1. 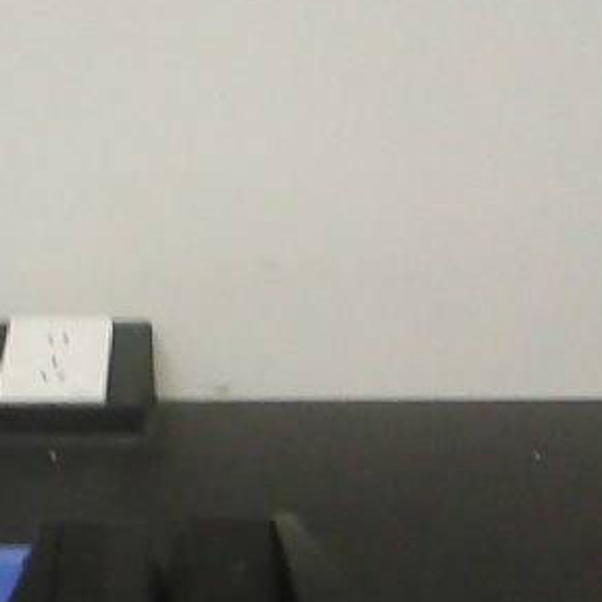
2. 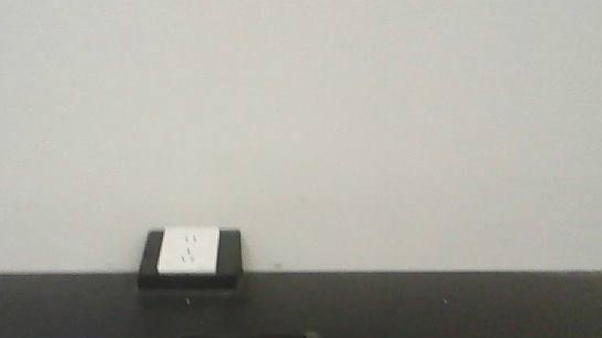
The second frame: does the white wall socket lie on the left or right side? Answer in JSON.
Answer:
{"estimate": "left"}
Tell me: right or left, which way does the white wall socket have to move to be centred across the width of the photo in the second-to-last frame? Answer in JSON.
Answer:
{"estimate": "right"}
